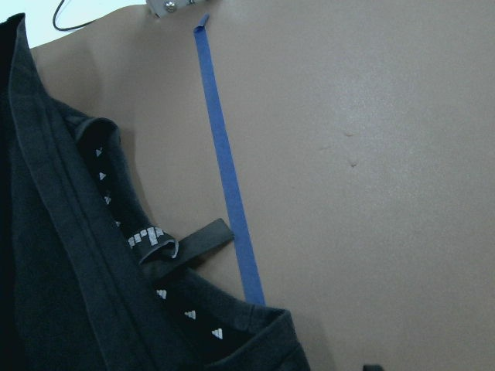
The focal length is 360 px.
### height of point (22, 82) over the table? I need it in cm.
2.9 cm

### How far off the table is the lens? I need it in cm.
19.3 cm

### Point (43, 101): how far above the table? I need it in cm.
1.8 cm

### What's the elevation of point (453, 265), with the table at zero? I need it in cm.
0.0 cm

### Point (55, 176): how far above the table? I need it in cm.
1.6 cm

